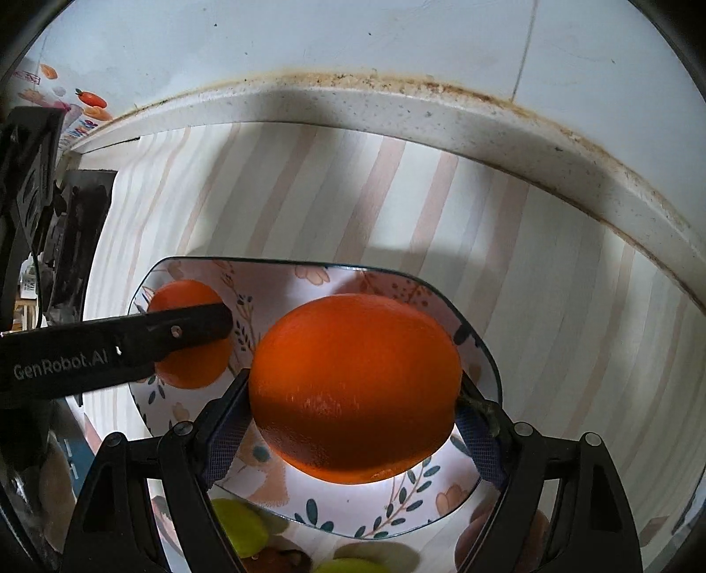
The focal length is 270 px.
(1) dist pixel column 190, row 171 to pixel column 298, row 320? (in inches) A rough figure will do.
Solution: 8
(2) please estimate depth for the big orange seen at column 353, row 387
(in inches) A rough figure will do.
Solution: 3
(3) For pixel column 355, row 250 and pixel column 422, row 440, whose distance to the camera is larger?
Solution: pixel column 355, row 250
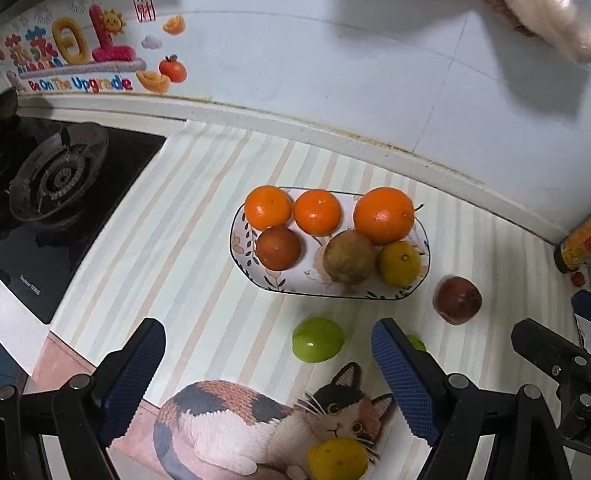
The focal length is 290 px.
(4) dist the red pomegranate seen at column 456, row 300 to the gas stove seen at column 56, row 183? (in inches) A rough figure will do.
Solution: 27
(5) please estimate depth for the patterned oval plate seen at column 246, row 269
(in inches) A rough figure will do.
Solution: 14
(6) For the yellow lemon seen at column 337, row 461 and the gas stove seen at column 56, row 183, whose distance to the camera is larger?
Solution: gas stove
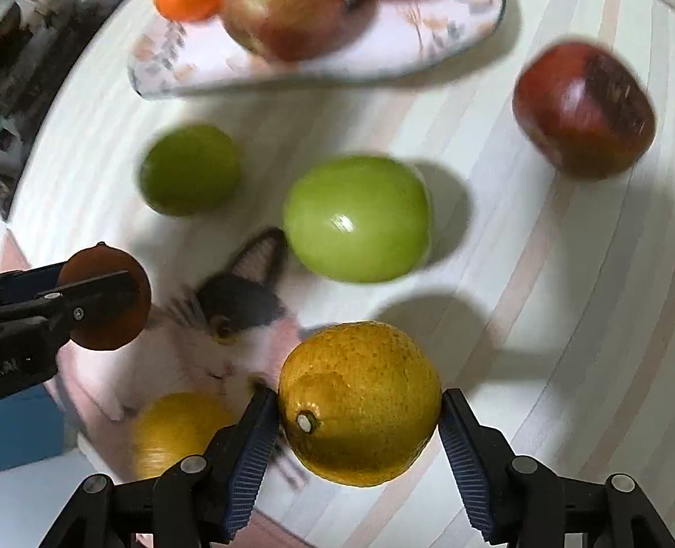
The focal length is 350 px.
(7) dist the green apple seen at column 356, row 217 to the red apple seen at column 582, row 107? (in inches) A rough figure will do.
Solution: 4
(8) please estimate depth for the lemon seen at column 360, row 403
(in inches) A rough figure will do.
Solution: 4
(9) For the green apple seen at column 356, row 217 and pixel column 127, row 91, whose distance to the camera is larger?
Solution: pixel column 127, row 91
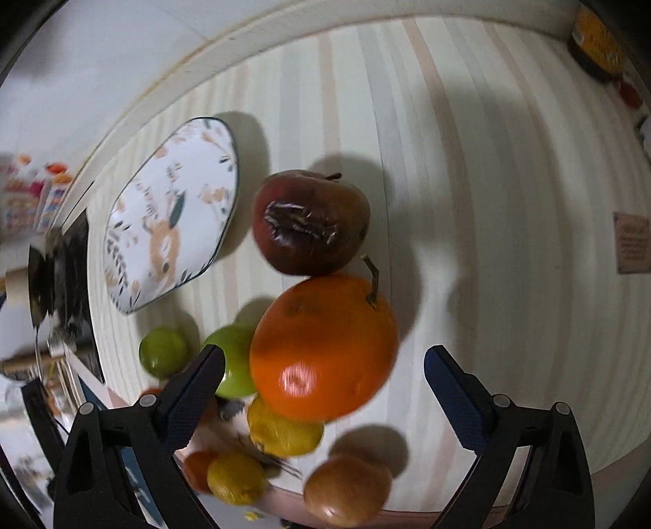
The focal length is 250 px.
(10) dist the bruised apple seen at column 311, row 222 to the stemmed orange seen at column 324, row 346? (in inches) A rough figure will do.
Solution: 2
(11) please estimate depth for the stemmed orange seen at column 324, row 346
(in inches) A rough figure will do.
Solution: 4
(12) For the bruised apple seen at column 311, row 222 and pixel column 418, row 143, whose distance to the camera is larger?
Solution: pixel column 418, row 143
